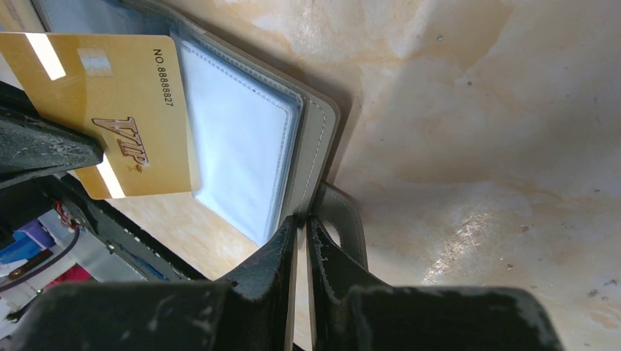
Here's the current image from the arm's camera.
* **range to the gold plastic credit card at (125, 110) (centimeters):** 12.9
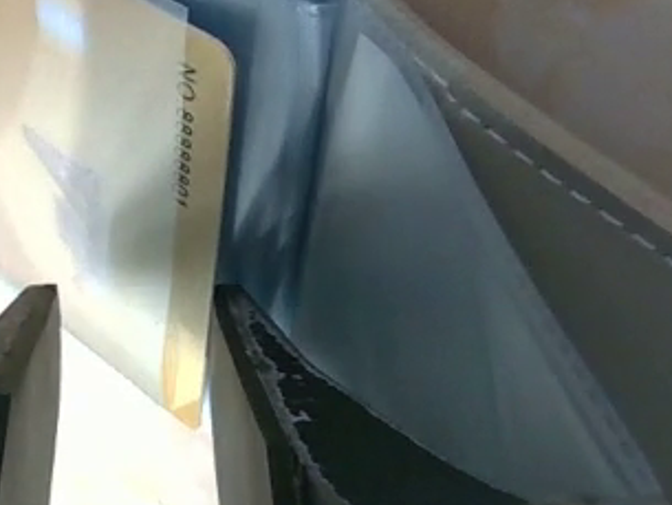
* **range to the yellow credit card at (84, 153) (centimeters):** 13.3
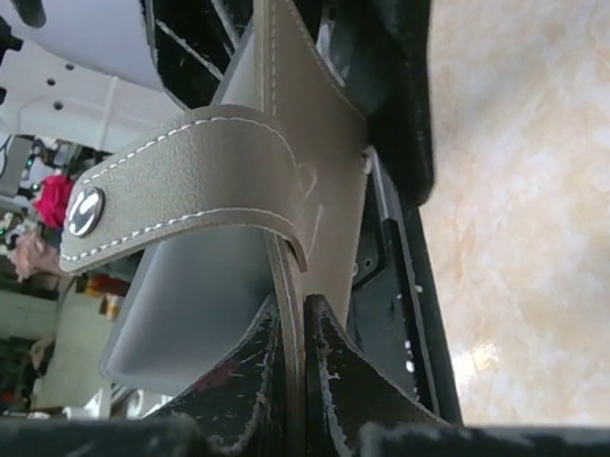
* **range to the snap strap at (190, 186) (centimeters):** 11.0
